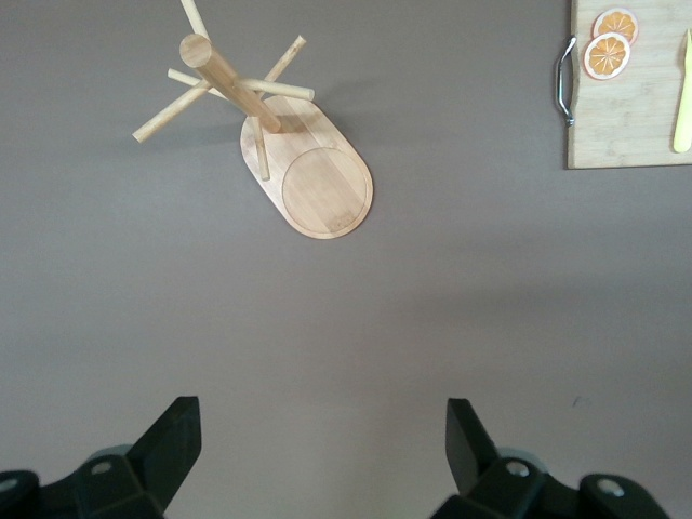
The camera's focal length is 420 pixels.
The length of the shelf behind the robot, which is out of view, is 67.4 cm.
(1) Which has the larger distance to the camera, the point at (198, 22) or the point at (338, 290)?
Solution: the point at (338, 290)
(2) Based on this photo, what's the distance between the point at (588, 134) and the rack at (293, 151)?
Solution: 40.9 cm
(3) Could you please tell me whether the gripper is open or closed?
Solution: The gripper is open, with its two black fingers spread wide apart.
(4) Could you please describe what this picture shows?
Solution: Two black gripper fingers reach in from the bottom over a plain grey surface, with a wooden stand with pegs at the top and a cutting board holding citrus slices and a yellowish knife in the upper right corner.
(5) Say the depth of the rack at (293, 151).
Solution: 58.8 cm
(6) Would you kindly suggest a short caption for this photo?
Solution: Wooden stand and cutting board on grey
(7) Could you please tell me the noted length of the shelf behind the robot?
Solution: 67.4 cm
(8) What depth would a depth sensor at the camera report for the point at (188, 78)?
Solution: 44.2 cm
